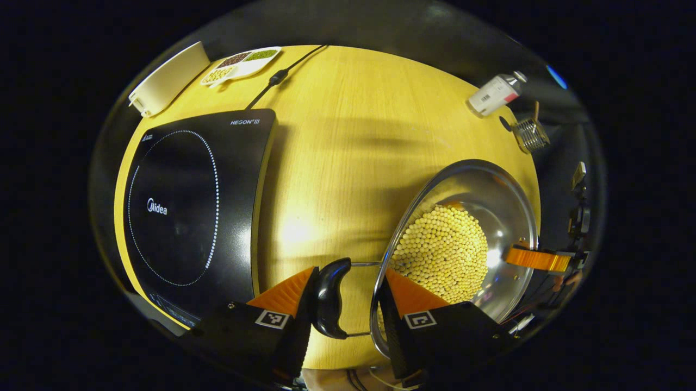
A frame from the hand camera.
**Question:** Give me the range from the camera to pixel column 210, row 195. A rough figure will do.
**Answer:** around 122mm

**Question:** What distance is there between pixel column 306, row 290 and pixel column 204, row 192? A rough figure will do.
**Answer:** around 133mm

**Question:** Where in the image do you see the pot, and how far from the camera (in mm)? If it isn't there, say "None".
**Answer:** column 462, row 239, 186mm

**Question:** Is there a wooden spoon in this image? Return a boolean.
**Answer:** false

